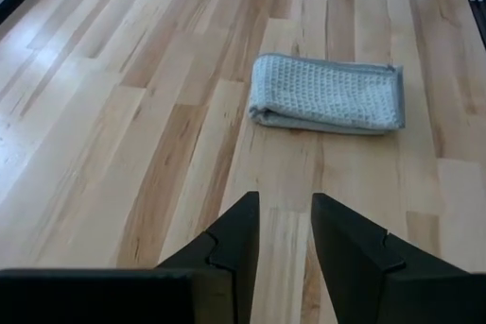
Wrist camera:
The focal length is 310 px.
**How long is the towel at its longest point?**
195 millimeters

